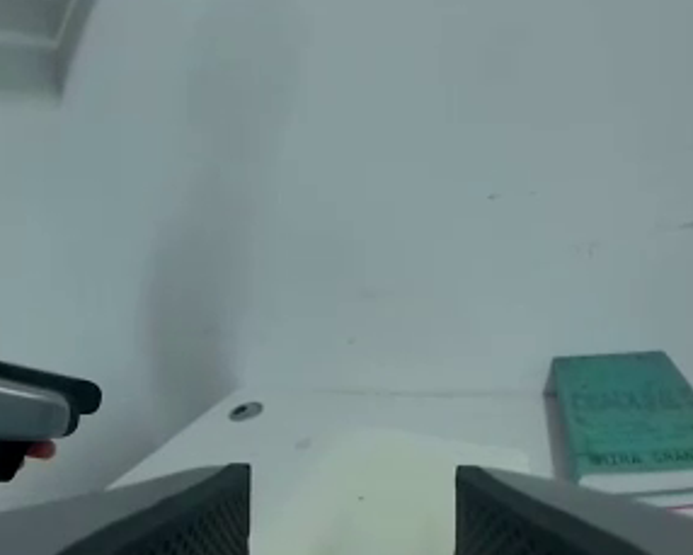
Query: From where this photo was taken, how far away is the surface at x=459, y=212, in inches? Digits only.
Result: 20.7
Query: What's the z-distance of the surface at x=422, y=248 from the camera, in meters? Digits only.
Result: 0.560
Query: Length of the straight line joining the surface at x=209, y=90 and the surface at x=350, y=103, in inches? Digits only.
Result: 11.6
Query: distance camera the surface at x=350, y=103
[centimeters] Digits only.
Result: 54.7
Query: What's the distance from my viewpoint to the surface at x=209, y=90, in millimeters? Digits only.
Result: 636
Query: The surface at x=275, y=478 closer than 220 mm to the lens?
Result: no
